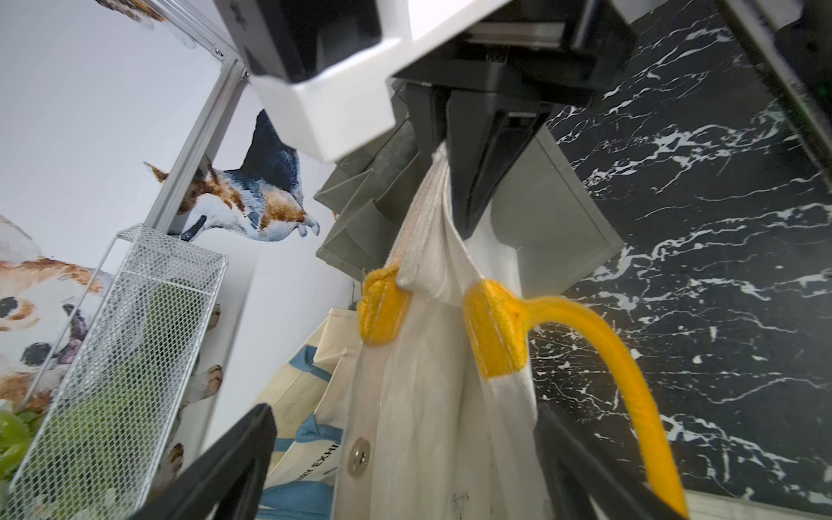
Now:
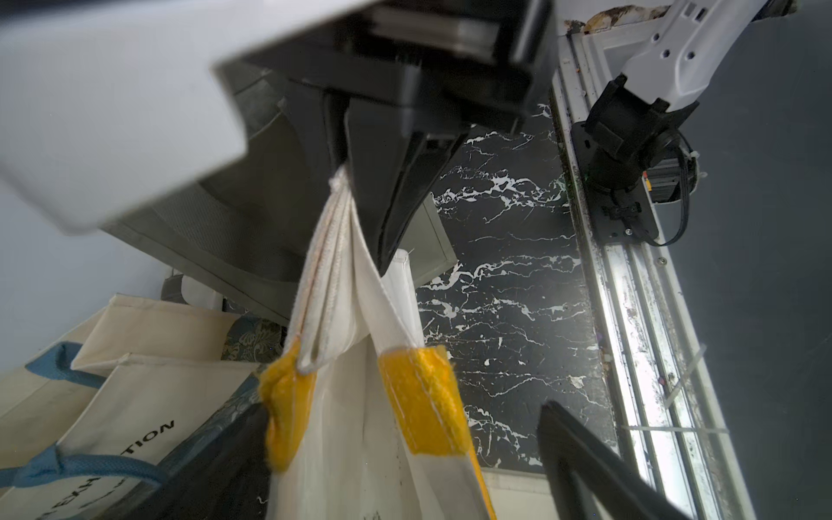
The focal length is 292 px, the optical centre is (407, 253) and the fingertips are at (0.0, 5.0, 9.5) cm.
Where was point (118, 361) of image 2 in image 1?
[341, 354]
